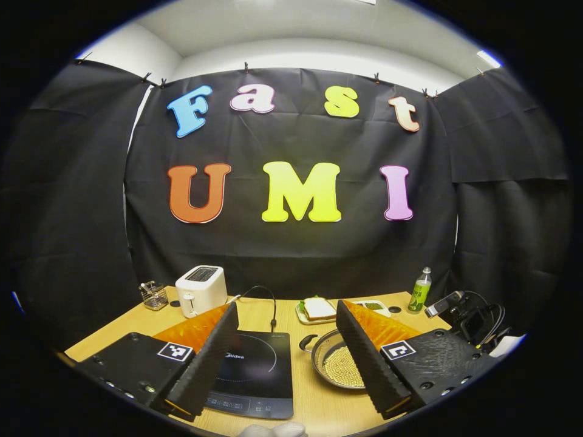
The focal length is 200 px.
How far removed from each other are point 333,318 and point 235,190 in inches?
25.94

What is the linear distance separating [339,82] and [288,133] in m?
0.54

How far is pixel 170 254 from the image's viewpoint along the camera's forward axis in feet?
2.41

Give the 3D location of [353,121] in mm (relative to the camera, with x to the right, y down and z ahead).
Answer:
(304, -545, 814)

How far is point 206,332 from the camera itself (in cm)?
8.8

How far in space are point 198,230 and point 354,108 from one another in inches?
39.77

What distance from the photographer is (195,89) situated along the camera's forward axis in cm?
74.3

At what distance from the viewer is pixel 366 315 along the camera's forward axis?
0.11 meters

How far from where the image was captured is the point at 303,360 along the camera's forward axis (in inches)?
13.79

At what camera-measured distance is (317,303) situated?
61.0cm

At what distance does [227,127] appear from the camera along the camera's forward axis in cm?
76.8

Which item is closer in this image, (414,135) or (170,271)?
(170,271)

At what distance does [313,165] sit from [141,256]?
941 millimetres

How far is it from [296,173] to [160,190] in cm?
62.7

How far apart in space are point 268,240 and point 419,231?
2.410ft

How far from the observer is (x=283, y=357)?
1.101 feet

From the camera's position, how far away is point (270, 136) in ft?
2.57

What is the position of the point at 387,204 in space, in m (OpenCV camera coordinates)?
(0.434, -0.071, 0.803)

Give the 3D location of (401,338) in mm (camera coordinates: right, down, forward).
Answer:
(60, 75, 73)
